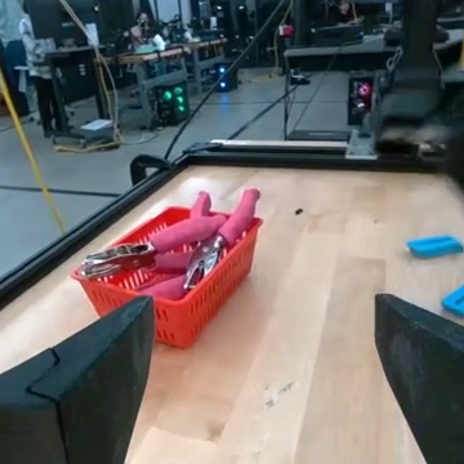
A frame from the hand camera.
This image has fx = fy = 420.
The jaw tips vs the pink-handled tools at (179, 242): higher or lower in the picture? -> lower
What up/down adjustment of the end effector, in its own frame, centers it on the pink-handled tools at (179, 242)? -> 7.3 centimetres down
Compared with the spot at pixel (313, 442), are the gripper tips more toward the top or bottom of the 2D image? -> top
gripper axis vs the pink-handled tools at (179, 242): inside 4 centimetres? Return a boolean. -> false
